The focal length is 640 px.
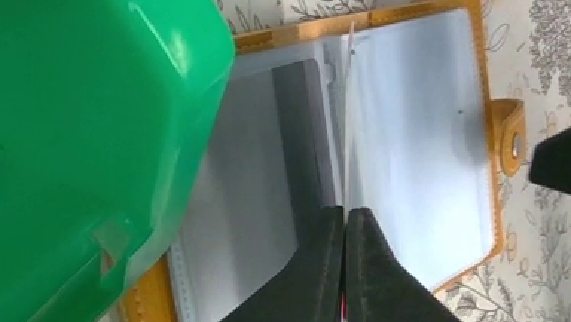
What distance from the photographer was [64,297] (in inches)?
3.83

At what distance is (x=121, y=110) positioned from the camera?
0.07 metres

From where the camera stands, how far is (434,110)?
210 mm

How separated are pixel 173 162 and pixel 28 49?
2.1 centimetres

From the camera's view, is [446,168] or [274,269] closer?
[274,269]

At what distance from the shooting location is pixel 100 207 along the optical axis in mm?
98

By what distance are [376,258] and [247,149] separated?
2.48 inches

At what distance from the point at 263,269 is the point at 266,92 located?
0.05 metres

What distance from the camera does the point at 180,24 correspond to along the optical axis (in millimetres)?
66

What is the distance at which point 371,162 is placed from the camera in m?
0.20

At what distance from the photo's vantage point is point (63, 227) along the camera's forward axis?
0.10 metres

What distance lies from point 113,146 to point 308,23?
11.0cm

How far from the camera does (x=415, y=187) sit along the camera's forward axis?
208 mm

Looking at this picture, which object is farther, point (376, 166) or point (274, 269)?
point (376, 166)

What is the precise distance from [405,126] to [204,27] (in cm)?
14.2

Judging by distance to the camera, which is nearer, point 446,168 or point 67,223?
point 67,223

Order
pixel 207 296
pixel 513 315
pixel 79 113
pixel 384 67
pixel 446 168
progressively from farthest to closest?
pixel 513 315 > pixel 446 168 > pixel 384 67 > pixel 207 296 > pixel 79 113

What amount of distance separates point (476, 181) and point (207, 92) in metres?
0.18

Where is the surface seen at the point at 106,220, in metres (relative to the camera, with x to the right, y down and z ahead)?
(-0.026, 0.009, 0.097)

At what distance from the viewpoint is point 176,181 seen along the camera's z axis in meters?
0.09

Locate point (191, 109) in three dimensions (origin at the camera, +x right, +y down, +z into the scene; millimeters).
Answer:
(-10, -6, 71)

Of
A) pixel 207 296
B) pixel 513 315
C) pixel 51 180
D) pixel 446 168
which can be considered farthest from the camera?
pixel 513 315

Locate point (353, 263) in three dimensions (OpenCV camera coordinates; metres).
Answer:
(0.012, 0.017, 0.107)
